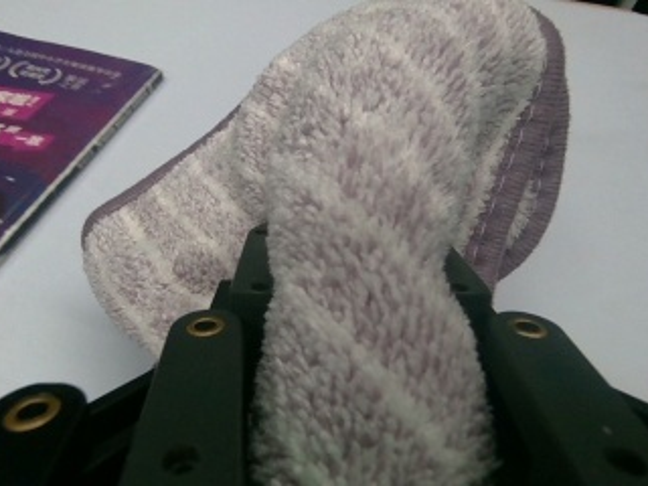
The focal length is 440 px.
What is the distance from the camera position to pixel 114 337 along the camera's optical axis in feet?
0.50

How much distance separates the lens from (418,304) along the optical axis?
6.7cm

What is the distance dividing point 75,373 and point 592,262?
20.5 cm

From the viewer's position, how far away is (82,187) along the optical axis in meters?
0.19

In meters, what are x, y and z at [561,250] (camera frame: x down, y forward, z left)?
(0.003, 0.192, -0.102)

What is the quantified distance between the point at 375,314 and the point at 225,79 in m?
0.22

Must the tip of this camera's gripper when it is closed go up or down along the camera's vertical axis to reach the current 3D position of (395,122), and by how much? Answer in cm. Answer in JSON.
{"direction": "up", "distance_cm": 2.8}

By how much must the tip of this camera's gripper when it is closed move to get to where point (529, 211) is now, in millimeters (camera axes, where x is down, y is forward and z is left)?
(-15, 11, -52)

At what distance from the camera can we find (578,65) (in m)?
0.28

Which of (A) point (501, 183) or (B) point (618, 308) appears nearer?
(A) point (501, 183)

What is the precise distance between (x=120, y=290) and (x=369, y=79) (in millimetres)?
79

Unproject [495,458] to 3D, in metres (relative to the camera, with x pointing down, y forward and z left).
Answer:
(0.031, 0.063, -0.024)

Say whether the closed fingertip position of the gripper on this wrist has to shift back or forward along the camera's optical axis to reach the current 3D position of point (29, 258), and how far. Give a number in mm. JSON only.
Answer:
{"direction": "forward", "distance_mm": 56}

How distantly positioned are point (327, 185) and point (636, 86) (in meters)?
0.29

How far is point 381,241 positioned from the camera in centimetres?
7.0

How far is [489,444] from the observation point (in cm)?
6.4

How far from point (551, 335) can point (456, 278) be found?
0.02m

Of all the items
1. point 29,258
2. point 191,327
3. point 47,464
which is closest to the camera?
point 47,464

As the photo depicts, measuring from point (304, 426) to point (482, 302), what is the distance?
3.8 centimetres

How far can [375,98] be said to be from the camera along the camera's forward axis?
80 mm

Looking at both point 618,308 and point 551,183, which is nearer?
point 551,183

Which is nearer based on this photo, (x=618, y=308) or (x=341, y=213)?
(x=341, y=213)

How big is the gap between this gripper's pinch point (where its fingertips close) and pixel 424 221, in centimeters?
4.2

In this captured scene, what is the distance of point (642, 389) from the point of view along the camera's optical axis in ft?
0.51

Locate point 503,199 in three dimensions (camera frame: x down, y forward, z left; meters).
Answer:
(-0.011, 0.114, -0.045)

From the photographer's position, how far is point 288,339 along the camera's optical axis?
6.7 centimetres

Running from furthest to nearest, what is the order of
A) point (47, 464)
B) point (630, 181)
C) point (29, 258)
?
point (630, 181), point (29, 258), point (47, 464)
